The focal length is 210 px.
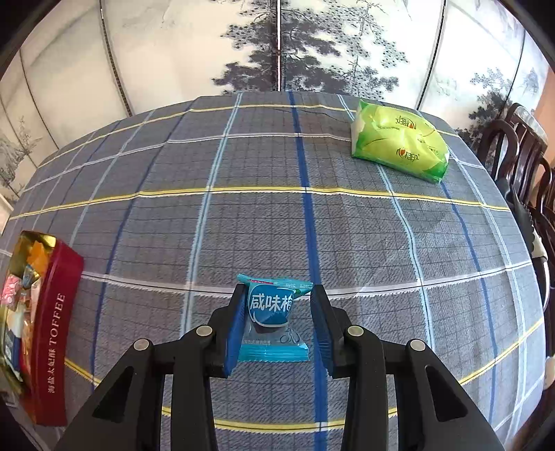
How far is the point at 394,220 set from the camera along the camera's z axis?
7.83 inches

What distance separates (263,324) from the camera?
0.097 metres

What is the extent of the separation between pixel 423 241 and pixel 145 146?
0.412 meters

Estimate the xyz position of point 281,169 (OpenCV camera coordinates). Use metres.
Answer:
(0.003, -0.076, 0.237)

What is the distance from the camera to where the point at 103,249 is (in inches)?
7.16

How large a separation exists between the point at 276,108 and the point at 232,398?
39.6cm

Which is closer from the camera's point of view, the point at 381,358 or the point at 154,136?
the point at 381,358

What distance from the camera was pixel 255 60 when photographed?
406mm

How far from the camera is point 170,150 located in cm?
26.6

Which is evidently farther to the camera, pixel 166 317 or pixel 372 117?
pixel 372 117

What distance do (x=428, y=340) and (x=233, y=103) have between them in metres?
0.455

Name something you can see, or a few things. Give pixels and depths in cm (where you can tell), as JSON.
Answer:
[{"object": "green packet", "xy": [399, 146], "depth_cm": 21.0}, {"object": "blue candy packet", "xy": [270, 314], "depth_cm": 9.9}, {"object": "plaid tablecloth", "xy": [243, 225], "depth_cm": 19.7}, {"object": "bench", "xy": [502, 151]}]

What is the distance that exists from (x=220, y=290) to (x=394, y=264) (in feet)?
0.511

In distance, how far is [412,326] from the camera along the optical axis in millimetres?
144

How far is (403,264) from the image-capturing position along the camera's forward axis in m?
0.175

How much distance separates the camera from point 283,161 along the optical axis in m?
0.245

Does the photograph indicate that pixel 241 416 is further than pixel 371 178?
No

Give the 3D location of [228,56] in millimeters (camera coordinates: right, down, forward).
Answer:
(-128, -455, 391)
